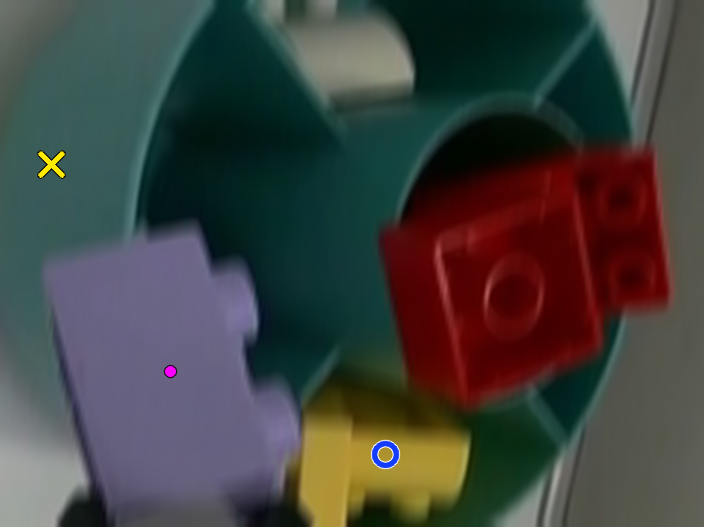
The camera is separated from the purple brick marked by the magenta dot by 13.5 cm.
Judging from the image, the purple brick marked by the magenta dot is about 3.4 cm long.
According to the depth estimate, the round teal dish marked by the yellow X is 24.6 cm from the camera.
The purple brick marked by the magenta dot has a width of 2.1 cm.
